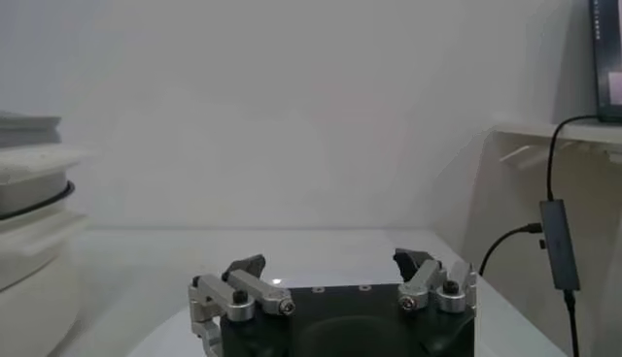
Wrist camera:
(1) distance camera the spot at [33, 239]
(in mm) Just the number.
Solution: 246
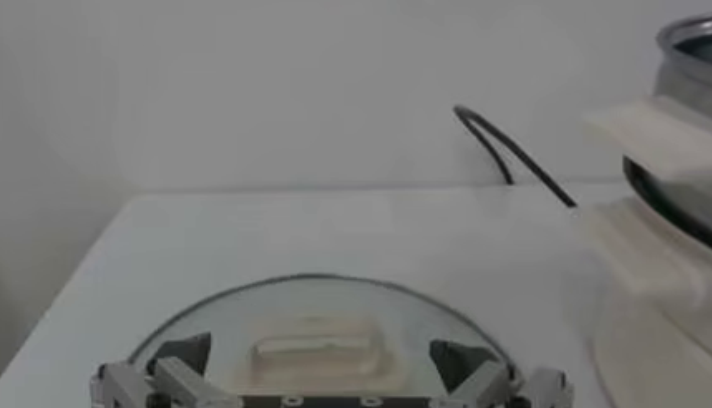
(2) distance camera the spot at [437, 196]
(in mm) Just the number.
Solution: 617
